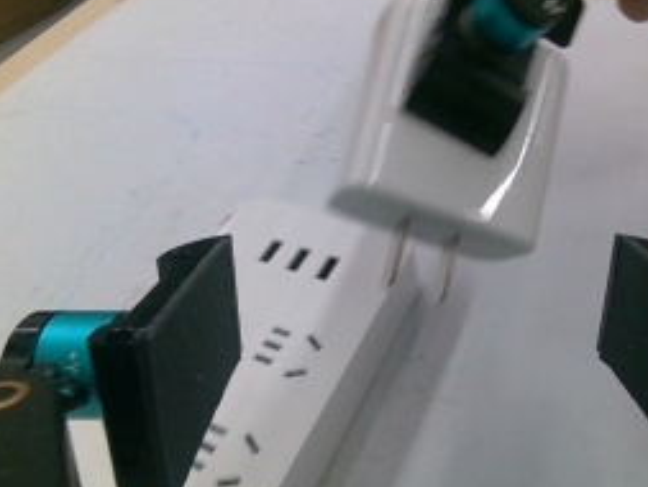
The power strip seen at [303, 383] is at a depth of 19.2 cm.
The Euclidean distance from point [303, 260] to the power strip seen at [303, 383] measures 6.1 cm.
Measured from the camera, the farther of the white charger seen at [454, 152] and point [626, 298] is the white charger seen at [454, 152].
